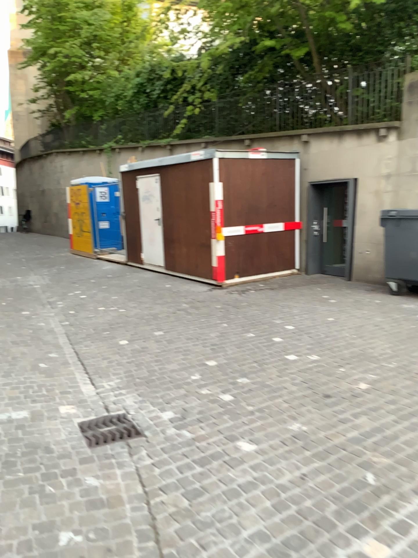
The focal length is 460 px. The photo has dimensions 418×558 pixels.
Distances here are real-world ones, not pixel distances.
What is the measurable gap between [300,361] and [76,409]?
2121 millimetres

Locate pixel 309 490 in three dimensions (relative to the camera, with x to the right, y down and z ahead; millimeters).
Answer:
(529, 1135, 2467)

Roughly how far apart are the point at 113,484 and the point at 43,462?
1.70ft

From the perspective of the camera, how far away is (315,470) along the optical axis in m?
2.64

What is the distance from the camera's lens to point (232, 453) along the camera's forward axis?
2.88 m

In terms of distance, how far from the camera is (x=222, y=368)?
4.40m

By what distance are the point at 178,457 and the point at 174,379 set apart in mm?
1360

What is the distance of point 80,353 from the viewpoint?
16.1 feet

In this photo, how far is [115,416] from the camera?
3506 millimetres

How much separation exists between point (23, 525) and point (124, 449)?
85 centimetres

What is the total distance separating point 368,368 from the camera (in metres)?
4.22

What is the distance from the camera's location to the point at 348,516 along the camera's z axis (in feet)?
7.38

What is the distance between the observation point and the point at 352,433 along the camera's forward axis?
3045 millimetres

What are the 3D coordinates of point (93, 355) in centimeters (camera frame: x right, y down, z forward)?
(-122, 82, 486)

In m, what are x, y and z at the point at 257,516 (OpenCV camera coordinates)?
(0.23, 1.18, 2.29)

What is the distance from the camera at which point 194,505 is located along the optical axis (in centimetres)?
238
